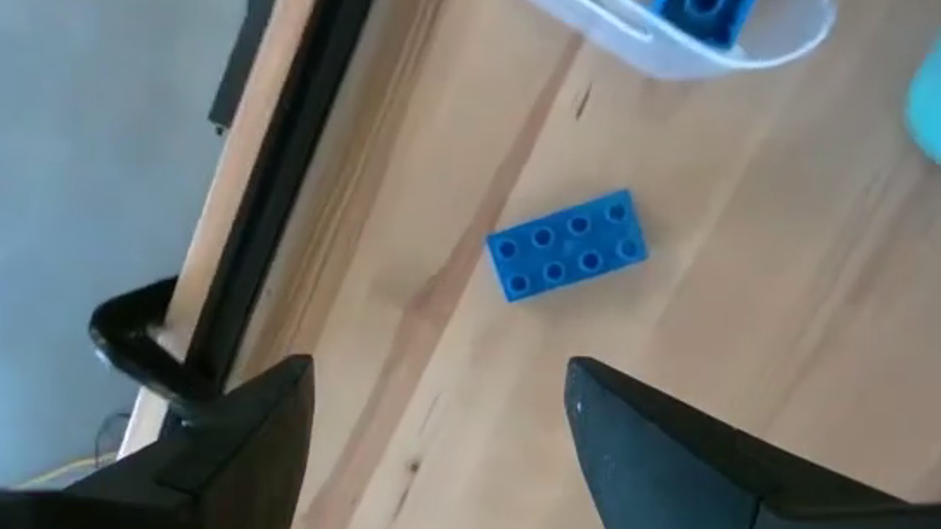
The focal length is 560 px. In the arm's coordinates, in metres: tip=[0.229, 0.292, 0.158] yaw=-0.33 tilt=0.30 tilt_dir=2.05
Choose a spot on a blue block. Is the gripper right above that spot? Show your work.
Blue block: at (578, 244)
Where the gripper would land: (497, 283)
Error right in the picture ≈ 0.035 m
Error up in the picture ≈ 0.017 m
Picture right, in the arm's axes = (cos(yaw), sin(yaw)) = (cos(-0.33), sin(-0.33)) = (0.946, -0.324)
Picture up, in the arm's axes = (-sin(yaw), cos(yaw)) = (0.324, 0.946)
Move = error right * picture right + error up * picture up = 0.035 * (0.946, -0.324) + 0.017 * (0.324, 0.946) = (0.039, 0.005) m
New position = tip + move = (0.229, 0.292) + (0.039, 0.005) = (0.268, 0.297) m
Length of the move = sqrt(0.039^2 + 0.005^2) = 0.039 m
Lined up (within 0.02 m)? 0.039 >= 0.02, so no
